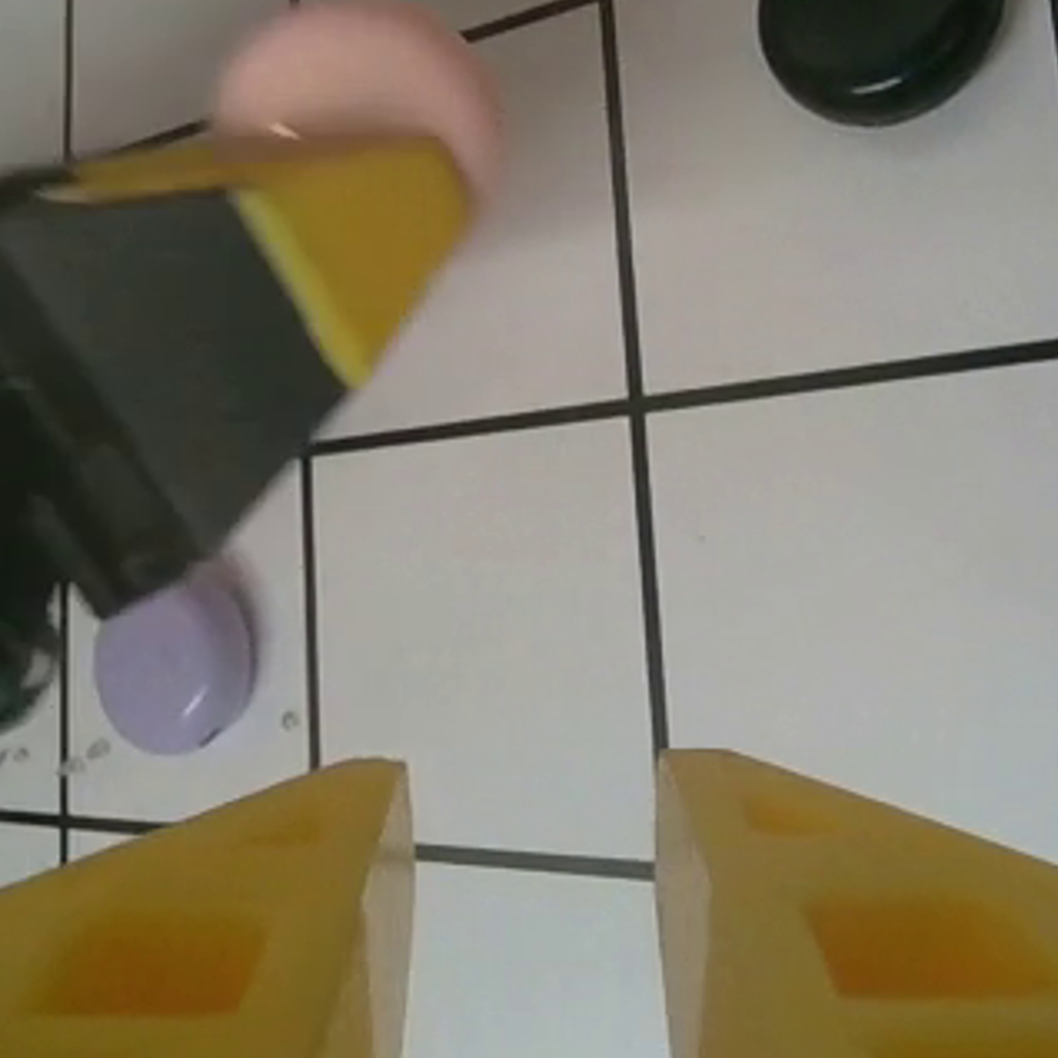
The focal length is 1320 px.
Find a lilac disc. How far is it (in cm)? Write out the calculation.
Location: (177, 667)
Edge pixels: (108, 711), (257, 624)
Apparent span = sqrt((257 - 108)**2 + (711 - 624)**2) = 173 px
Actual span ~ 4.8 cm
Depth = focal length * actual span / apparent span = 1320 * 4.8 / 173 = 36.6 cm
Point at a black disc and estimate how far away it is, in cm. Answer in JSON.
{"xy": [880, 1], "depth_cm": 25.6}
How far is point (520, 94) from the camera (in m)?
0.326
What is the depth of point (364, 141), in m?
0.206
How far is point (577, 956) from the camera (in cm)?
28.8
